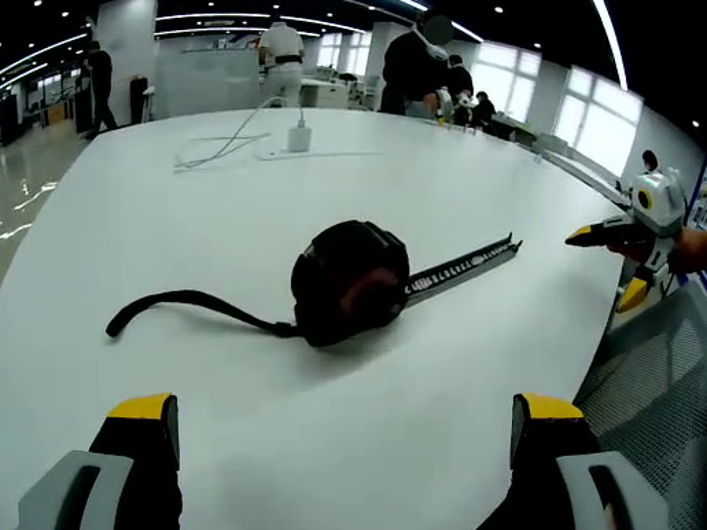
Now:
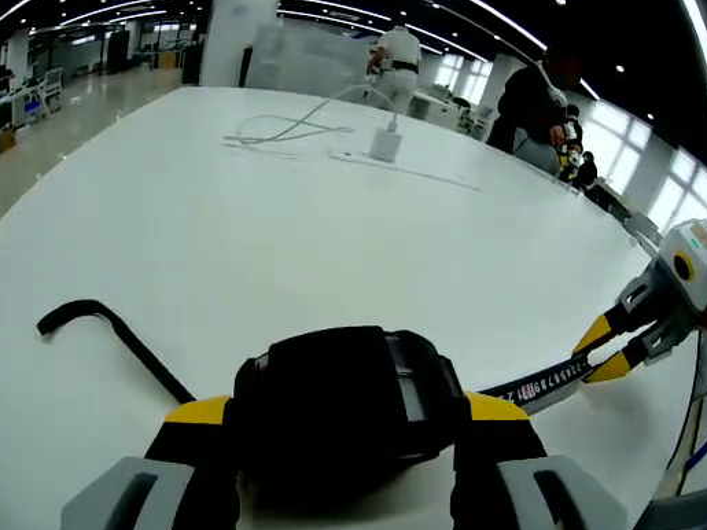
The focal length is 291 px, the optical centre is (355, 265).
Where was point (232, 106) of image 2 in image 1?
[162, 138]
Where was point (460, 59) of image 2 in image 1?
[339, 36]
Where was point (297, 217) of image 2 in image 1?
[262, 207]
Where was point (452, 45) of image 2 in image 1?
[328, 25]
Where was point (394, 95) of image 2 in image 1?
[283, 89]
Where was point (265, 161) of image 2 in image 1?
[215, 175]
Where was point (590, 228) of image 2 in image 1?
[496, 160]
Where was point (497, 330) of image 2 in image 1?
[425, 240]
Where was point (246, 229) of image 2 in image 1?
[232, 224]
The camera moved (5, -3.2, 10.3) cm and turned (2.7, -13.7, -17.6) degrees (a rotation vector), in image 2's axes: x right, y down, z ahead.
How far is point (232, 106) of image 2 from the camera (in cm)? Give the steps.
Same point in image 1: (162, 138)
Lens distortion: too large to triangulate
Depth by eye ≈ 57.0 cm
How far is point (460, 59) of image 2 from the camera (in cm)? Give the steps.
Same point in image 1: (339, 36)
Lens distortion: too large to triangulate
Depth by eye ≈ 492.8 cm
